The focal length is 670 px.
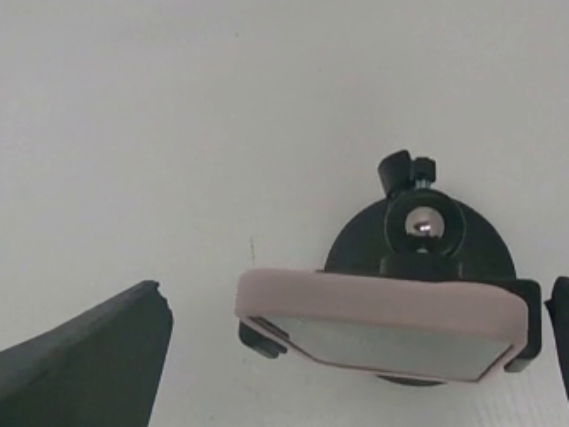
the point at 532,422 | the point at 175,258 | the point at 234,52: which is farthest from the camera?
the point at 234,52

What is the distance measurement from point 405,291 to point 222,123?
0.302m

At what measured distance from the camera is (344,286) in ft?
0.529

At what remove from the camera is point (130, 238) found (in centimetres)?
43.2

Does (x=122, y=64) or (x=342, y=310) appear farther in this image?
(x=122, y=64)

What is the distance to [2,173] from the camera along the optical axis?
1.513 feet

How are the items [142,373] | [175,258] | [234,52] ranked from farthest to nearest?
1. [234,52]
2. [175,258]
3. [142,373]

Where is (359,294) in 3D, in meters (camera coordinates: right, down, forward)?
(0.018, 0.020, 0.160)

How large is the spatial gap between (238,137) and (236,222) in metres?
0.057

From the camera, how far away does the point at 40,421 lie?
0.317 feet

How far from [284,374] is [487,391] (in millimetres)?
117

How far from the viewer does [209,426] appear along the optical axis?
0.391 meters

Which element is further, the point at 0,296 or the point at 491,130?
the point at 0,296

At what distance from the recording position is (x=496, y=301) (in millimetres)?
156

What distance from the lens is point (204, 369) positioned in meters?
0.400

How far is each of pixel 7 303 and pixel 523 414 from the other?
1.044ft

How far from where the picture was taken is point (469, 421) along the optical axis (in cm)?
36.4

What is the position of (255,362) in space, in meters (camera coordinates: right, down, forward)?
(-0.016, 0.088, 0.396)

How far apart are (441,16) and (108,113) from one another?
231 millimetres

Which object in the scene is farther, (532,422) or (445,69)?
(445,69)

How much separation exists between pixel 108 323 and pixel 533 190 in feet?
1.083

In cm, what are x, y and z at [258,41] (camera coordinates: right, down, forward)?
(-1.6, -11.6, 45.5)

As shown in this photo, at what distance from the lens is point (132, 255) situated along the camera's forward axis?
428 millimetres
